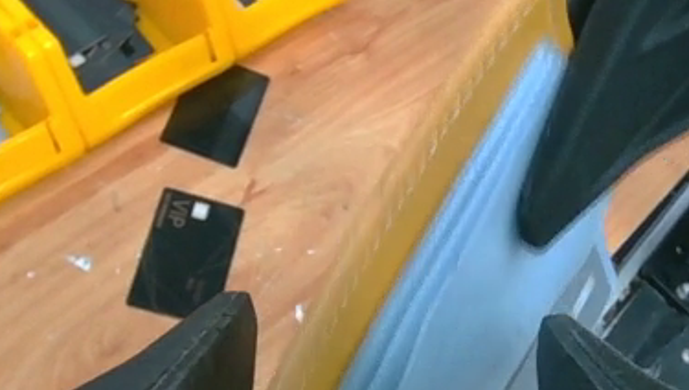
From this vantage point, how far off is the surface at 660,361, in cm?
The surface at 660,361 sits about 55 cm away.
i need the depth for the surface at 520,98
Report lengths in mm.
118 mm, roughly.
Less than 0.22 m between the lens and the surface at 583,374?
Yep.
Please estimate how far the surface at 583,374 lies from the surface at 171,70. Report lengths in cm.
About 44 cm.
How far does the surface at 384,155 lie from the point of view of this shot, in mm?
577 mm or so.
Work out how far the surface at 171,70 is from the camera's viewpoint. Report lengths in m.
0.51 m.
